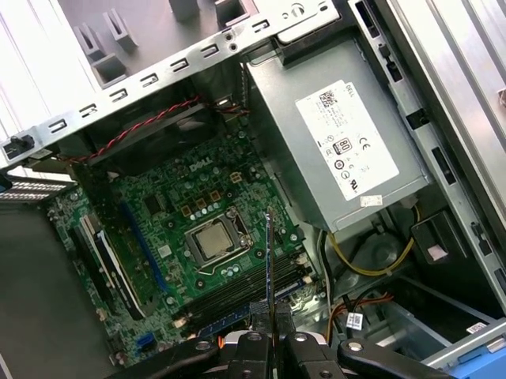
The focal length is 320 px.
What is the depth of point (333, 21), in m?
0.210
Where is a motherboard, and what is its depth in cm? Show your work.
Pixel: (164, 242)
Opposite edges: (78, 273), (284, 205)
Apparent size = √((284 − 78)² + (273 − 205)²) = 217 px
Actual size ≈ 24.6 cm
Depth = focal length × actual size ÷ apparent size = 320 × 24.6 ÷ 217 = 36.3 cm
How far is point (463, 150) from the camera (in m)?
0.201
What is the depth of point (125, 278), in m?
0.283
